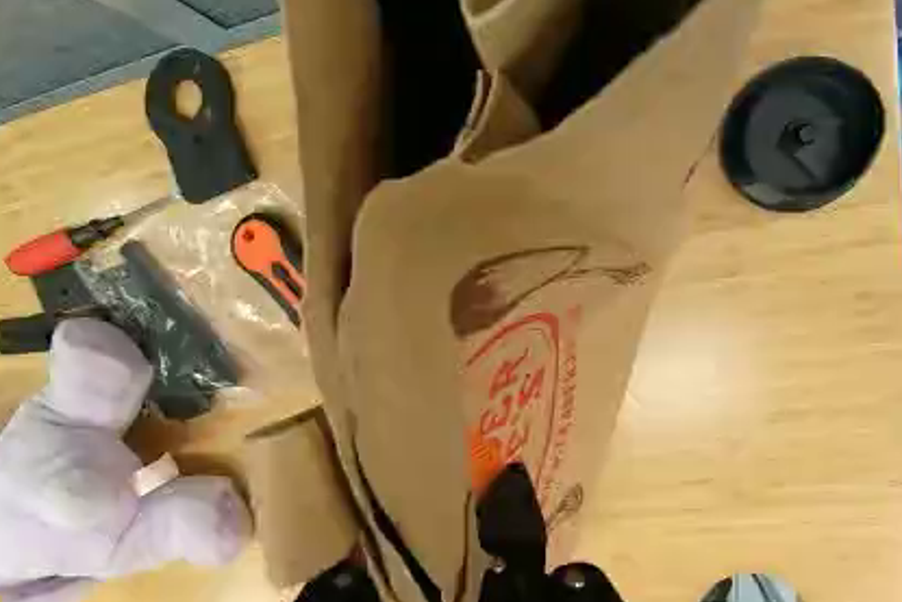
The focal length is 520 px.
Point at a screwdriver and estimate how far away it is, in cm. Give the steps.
Pixel: (53, 251)
Opposite edges: (9, 267), (163, 206)
Apparent size = sqrt((163 - 9)^2 + (267 - 206)^2) = 166 px
True size ≈ 14.3 cm
Distance = focal length * true size / apparent size = 520 * 14.3 / 166 = 44.8 cm
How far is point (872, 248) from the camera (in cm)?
33.3
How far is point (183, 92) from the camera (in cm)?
39.3
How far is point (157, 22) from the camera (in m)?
0.39
